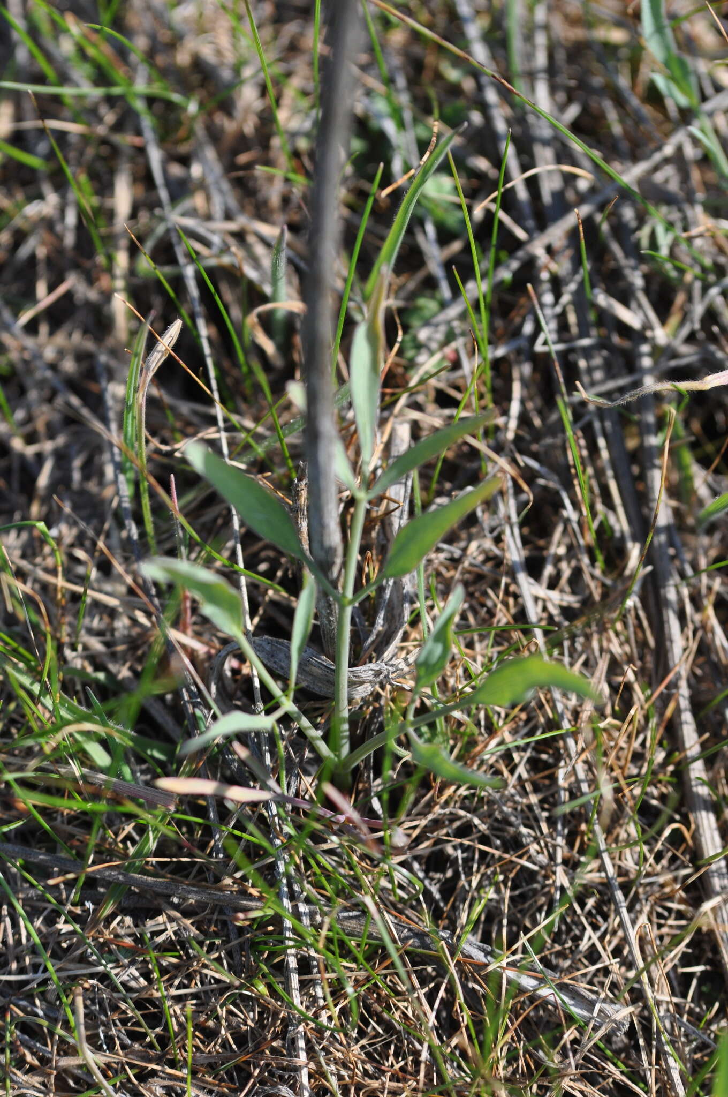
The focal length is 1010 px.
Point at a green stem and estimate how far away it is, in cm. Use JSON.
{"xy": [347, 633], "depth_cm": 19.6}
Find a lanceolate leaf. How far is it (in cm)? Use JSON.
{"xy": [516, 686], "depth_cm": 17.0}
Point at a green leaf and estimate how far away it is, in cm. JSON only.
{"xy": [369, 368], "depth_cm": 18.1}
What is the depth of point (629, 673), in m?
0.262
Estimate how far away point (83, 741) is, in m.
0.228
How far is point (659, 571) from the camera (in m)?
0.278
